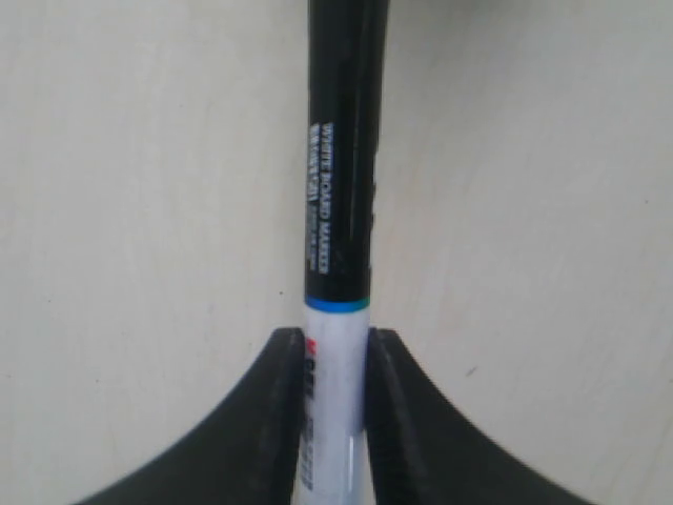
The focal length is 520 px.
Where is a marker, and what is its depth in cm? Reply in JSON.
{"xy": [347, 28], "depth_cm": 8.9}
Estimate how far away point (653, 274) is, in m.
0.136
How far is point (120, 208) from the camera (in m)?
0.169
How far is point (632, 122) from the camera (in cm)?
12.6
